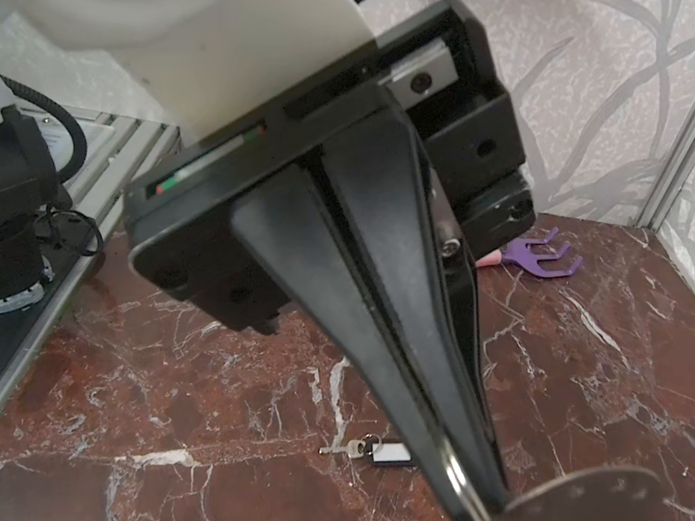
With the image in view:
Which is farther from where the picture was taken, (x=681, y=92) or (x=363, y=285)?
(x=681, y=92)

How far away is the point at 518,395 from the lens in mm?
456

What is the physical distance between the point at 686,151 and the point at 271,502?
2.329 feet

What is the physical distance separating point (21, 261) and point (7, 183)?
0.253 ft

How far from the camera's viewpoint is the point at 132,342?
0.470 meters

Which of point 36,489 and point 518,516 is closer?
point 518,516

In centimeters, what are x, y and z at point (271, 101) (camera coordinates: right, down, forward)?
(-1.7, -3.8, 13.7)

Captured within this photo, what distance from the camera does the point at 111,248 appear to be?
1.824 feet

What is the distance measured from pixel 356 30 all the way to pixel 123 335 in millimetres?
408

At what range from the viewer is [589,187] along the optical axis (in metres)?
0.750

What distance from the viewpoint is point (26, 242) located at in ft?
1.511

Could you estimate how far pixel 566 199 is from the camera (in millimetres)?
768

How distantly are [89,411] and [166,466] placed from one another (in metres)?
0.074

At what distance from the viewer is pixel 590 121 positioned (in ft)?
2.264

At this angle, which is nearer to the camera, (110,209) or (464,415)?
(464,415)

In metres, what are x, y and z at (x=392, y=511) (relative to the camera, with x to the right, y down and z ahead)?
(0.036, 0.172, 0.371)

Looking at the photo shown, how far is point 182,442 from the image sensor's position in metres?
0.405
